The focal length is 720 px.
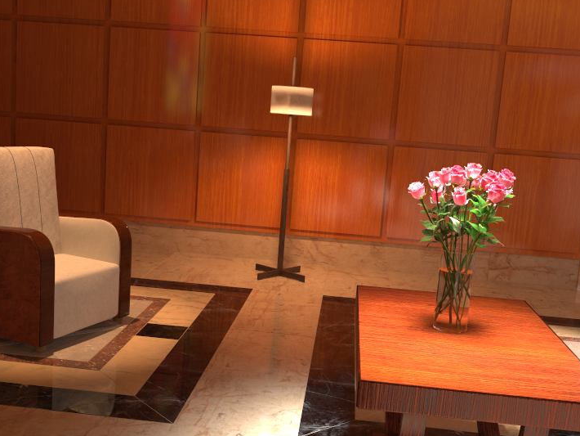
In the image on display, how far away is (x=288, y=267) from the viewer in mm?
5682

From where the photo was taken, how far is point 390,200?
5962 millimetres

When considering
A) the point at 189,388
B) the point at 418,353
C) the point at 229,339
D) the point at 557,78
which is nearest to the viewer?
the point at 418,353

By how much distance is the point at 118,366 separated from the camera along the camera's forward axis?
3464mm

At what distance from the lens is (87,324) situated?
3828mm

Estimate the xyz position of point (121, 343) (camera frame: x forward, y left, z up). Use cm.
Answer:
(378, 88, -66)

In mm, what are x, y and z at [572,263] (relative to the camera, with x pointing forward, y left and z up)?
(5950, -2314, -375)

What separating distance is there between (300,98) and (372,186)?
1.22 m

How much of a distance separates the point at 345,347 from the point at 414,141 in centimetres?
242

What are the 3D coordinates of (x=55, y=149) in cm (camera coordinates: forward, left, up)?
(615, 200, 58)

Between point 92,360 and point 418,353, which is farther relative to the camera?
point 92,360

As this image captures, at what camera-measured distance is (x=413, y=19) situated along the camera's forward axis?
575 centimetres

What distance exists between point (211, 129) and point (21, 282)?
111 inches

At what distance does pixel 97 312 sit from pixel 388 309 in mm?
1790

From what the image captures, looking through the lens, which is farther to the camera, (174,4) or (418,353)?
(174,4)

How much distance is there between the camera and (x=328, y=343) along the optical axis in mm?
4036

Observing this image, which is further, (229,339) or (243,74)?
(243,74)

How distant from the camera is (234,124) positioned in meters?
5.99

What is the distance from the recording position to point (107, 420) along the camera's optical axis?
2.86 meters

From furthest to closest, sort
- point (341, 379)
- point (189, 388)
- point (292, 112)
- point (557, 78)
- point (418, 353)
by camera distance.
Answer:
point (557, 78) > point (292, 112) > point (341, 379) > point (189, 388) > point (418, 353)

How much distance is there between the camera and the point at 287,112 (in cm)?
509

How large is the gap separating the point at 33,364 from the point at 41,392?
35cm

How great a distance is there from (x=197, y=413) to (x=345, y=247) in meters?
3.27
